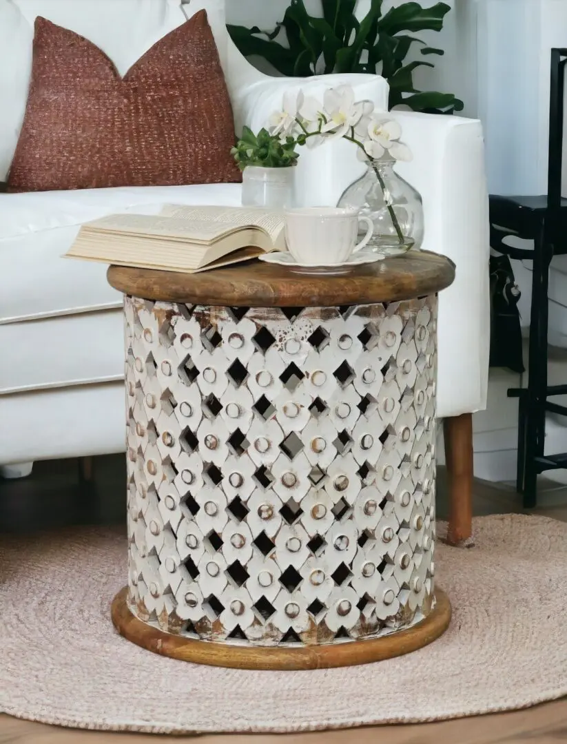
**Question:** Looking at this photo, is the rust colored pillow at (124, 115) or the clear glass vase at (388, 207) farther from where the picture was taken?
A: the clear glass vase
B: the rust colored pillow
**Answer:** B: the rust colored pillow

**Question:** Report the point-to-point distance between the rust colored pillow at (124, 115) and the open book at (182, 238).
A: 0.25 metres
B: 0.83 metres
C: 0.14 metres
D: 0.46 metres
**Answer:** B: 0.83 metres

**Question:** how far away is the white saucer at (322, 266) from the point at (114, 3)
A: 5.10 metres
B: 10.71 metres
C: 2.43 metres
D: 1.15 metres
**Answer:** D: 1.15 metres

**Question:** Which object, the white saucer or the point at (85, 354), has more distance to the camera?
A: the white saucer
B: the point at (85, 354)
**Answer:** B: the point at (85, 354)

